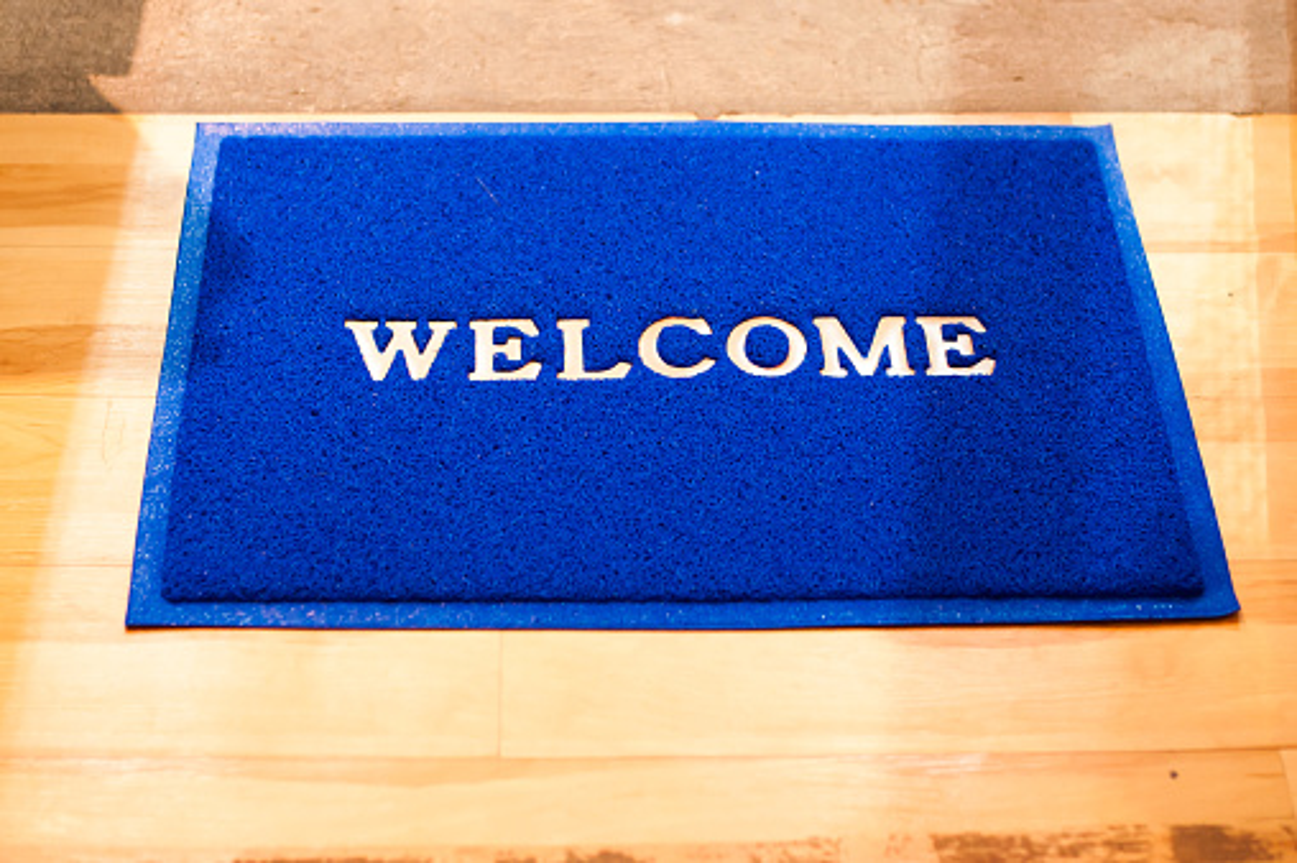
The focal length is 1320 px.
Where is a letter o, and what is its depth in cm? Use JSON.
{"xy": [767, 371], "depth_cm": 90.8}
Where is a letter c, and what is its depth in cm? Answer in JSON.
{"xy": [654, 356], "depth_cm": 91.2}
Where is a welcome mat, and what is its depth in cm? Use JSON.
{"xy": [665, 384], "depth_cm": 90.2}
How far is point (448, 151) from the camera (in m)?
0.979
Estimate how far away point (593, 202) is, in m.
0.962
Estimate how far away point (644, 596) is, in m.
0.835
